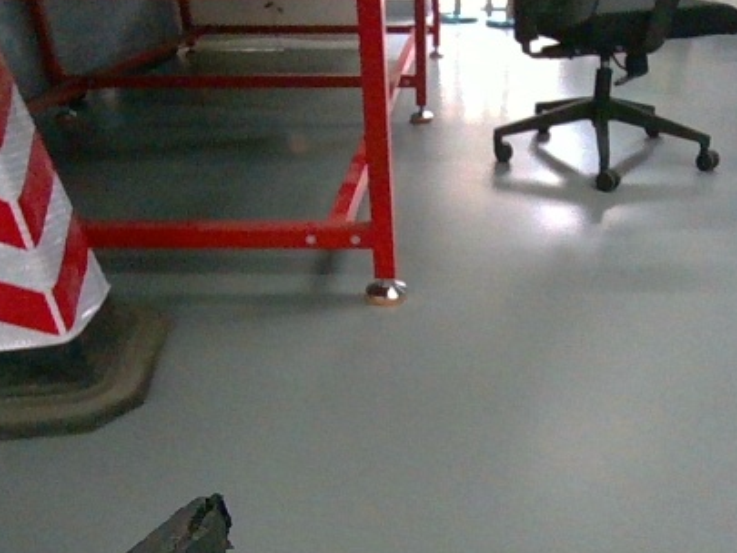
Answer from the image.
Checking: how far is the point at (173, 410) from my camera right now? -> 3.7 feet
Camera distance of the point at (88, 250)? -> 4.0 feet
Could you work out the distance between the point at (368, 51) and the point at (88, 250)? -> 1.8 feet
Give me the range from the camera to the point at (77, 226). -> 4.0 feet
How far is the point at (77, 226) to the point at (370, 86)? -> 1.7 feet
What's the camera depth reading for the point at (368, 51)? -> 4.0 feet
